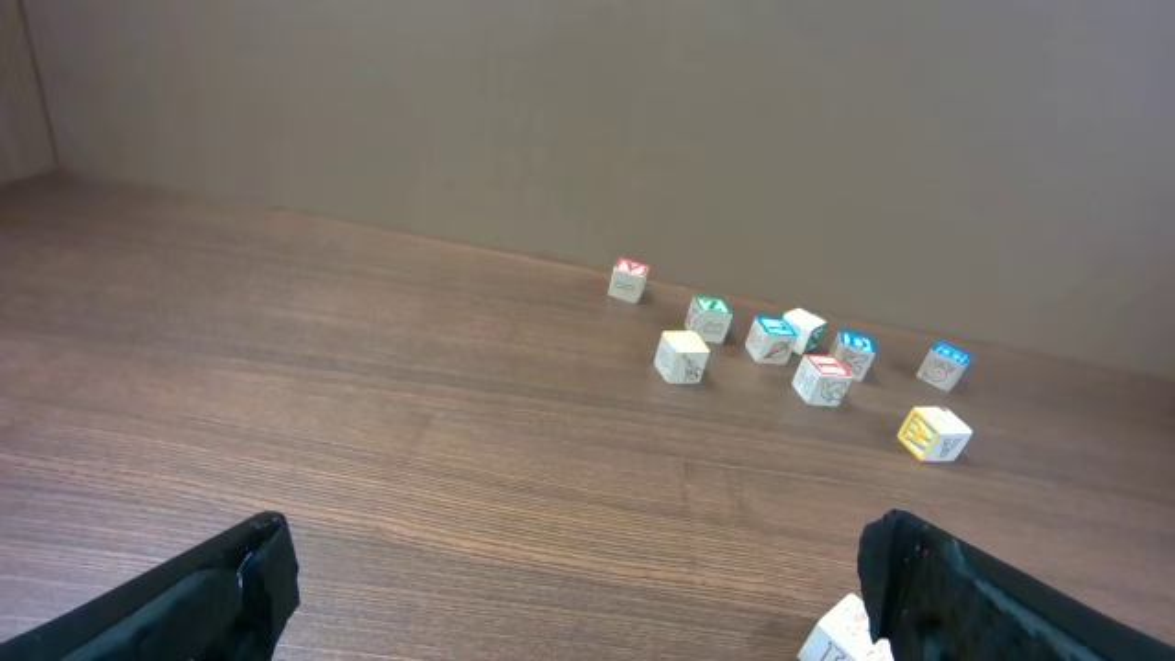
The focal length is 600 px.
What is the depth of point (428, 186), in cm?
60.4
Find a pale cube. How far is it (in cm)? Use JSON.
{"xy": [683, 351], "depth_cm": 45.3}
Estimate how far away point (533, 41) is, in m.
0.533
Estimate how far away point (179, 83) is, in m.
0.569
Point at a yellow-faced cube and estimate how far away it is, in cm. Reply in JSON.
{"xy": [931, 434], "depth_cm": 42.7}
